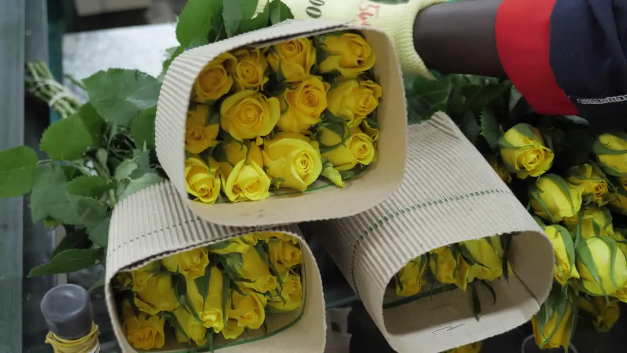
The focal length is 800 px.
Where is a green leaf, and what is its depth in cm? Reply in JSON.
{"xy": [121, 93], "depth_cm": 83.0}
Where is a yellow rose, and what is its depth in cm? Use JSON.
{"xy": [209, 302], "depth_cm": 72.6}
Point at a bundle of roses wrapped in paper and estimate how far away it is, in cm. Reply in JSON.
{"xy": [212, 292], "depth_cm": 72.5}
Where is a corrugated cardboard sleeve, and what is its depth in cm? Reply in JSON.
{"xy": [305, 201], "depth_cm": 70.5}
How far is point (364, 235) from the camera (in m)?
0.76
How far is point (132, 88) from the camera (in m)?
0.83
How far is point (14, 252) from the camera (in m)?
0.92
